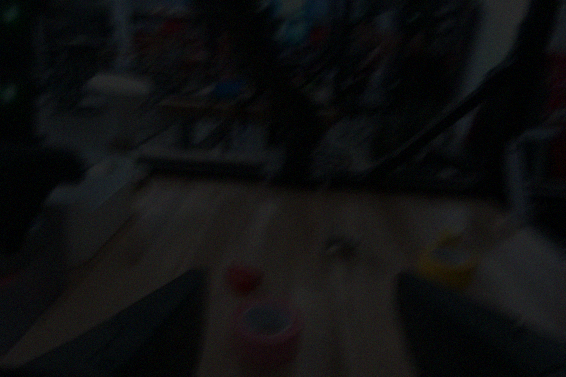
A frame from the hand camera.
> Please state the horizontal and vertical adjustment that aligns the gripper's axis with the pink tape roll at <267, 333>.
0.5in to the left and 5.4in down, roughly.
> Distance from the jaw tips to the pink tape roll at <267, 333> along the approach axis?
Something like 7.0in.
